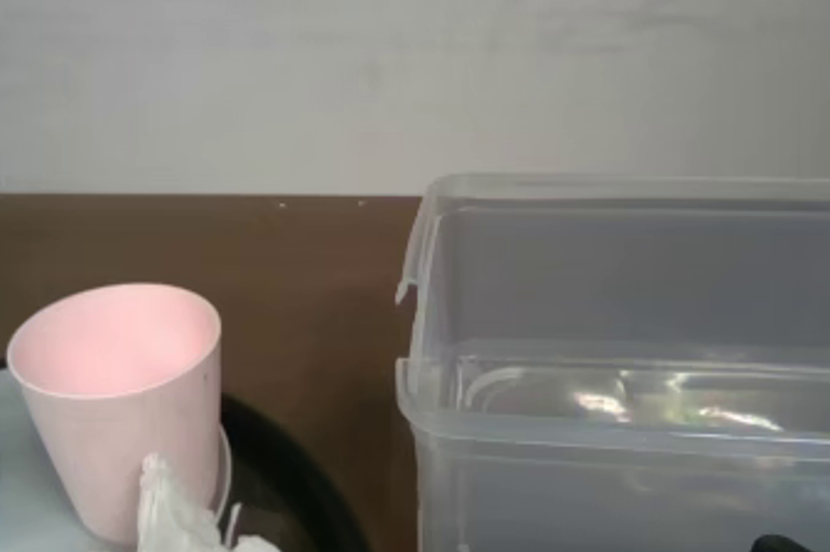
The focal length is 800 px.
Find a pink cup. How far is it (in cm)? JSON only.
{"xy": [116, 354], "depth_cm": 33.1}
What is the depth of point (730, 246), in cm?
37.4
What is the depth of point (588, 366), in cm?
40.7
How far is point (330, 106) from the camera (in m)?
0.606
